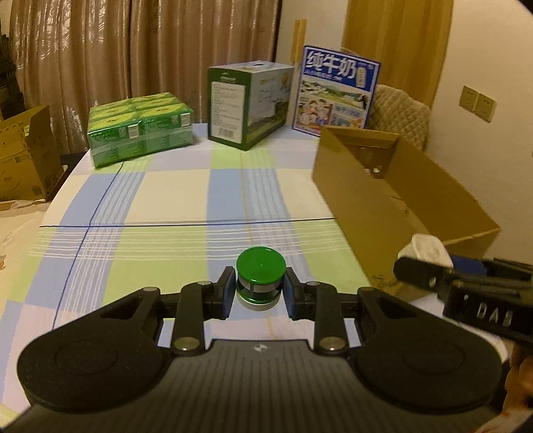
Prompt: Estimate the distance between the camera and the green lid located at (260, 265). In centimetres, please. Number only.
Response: 14.3

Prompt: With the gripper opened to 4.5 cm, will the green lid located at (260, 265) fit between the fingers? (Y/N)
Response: Y.

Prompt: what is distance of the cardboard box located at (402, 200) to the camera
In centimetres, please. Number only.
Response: 52.4

